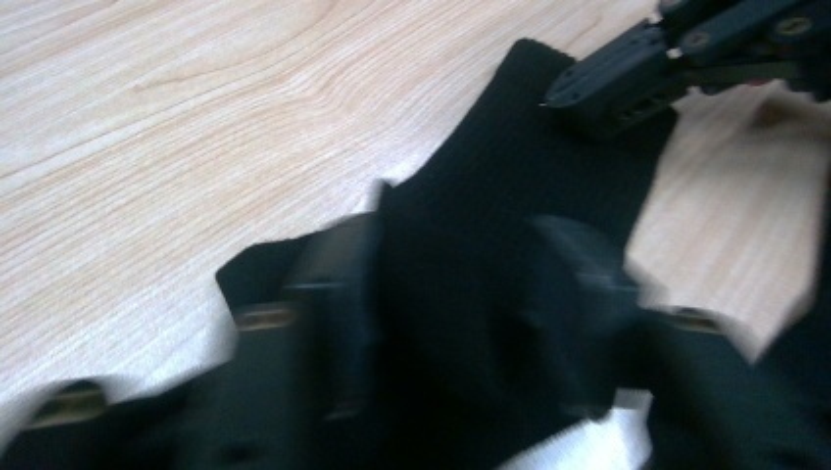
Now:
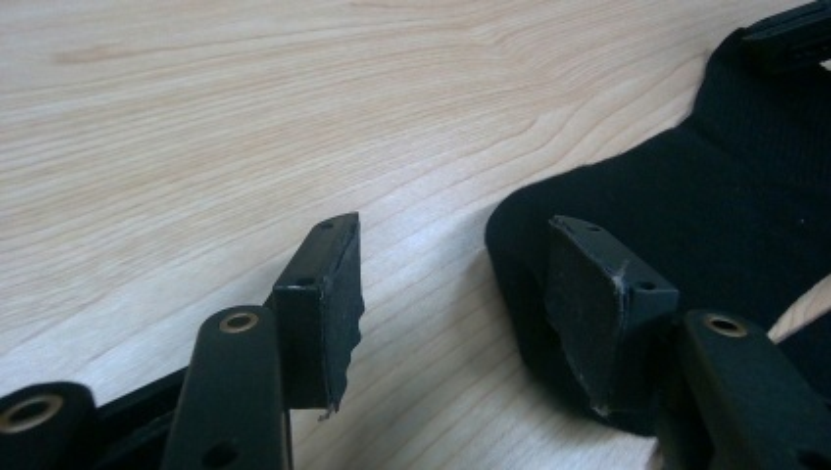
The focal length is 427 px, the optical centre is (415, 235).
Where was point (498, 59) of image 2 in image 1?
[321, 114]
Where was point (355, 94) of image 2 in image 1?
[128, 225]
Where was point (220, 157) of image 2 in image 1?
out of view
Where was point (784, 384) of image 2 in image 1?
on the gripper
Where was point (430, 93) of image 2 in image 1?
[226, 193]
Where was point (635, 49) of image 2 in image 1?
[505, 44]
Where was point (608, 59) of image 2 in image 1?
[468, 70]
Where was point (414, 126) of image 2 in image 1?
[202, 250]
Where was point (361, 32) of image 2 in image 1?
[143, 128]
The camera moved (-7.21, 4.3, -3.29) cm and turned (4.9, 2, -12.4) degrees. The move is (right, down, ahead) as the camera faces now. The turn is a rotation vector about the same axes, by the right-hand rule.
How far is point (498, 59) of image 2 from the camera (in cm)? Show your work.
Same point in image 1: (321, 114)
Lens distortion: small
Without the rotation = (321, 114) rotated by (-4.9, -2, 12.4) degrees = (332, 133)
Parallax in x = 332 - 498 = -166 px
Pixels from centre = 332 - 415 = -83 px
Depth = (focal length * move right - pixels from centre * move ahead) / parallax = (427 * (-7.21) - (-83) * (-3.29)) / (-166) = (-3078.67 - 273.07) / (-166) = -3351.74 / (-166) = 20.2 cm
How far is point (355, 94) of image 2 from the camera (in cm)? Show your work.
Same point in image 1: (128, 225)
Lens distortion: small
Without the rotation = (128, 225) rotated by (-4.9, -2, 12.4) degrees = (112, 197)
Parallax in x = 112 - 355 = -243 px
Pixels from centre = 112 - 415 = -303 px
Depth = (focal length * move right - pixels from centre * move ahead) / parallax = (427 * (-7.21) - (-303) * (-3.29)) / (-243) = (-3078.67 - 996.87) / (-243) = -4075.54 / (-243) = 16.8 cm
